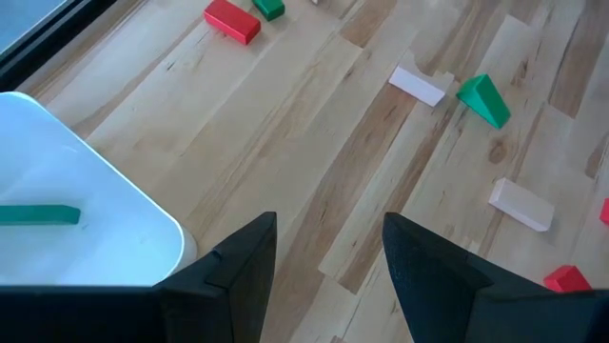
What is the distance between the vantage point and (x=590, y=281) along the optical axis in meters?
0.32

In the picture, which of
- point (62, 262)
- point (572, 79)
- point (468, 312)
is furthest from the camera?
point (572, 79)

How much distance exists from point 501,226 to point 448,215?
6.0 centimetres

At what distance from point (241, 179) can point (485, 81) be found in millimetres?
298

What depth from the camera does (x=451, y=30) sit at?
39.9cm

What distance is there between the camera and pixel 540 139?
36.3 centimetres

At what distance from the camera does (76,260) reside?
0.905ft

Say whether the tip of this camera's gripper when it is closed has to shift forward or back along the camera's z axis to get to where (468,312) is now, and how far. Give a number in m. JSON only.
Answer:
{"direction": "back", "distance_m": 0.047}

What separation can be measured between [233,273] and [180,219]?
25.9 centimetres

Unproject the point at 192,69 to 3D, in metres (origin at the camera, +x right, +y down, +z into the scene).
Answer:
(-0.128, -0.118, 0.346)

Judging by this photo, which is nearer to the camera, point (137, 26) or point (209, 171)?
point (209, 171)

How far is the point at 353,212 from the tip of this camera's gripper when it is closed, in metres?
0.21

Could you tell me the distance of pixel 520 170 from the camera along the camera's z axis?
34.9 cm

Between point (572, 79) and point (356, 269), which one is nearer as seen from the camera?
point (356, 269)

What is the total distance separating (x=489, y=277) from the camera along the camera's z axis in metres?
0.06

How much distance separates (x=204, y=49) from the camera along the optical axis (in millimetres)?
355

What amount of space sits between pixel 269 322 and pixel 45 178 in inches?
9.96

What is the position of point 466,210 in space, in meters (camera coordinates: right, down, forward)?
(0.172, 0.039, 0.329)

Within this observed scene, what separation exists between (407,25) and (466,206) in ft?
0.78

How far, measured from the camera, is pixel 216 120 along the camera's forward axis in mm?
331

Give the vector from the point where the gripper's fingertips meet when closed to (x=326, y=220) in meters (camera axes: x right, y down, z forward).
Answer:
(0.011, 0.028, 0.202)

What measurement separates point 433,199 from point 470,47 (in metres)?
0.21

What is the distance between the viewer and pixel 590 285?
318 millimetres

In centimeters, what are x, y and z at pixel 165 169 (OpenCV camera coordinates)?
(-14.3, -0.5, 31.1)

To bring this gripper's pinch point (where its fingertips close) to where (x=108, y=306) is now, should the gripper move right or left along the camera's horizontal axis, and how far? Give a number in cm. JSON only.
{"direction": "left", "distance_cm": 3.2}

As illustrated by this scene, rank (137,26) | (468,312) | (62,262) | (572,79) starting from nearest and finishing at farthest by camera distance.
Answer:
(468,312)
(62,262)
(137,26)
(572,79)

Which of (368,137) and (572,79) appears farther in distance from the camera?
(572,79)
